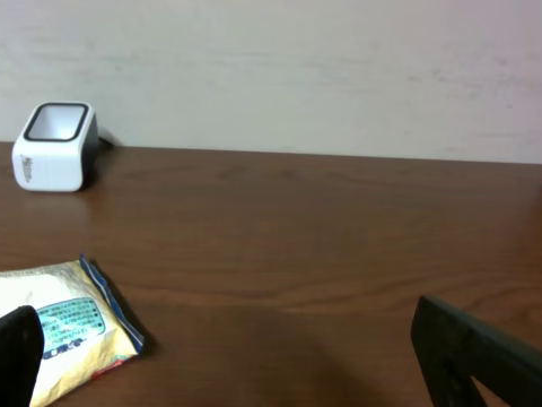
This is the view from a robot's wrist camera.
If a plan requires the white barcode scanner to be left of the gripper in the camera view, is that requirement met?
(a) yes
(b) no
a
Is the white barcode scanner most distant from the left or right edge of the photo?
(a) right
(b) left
a
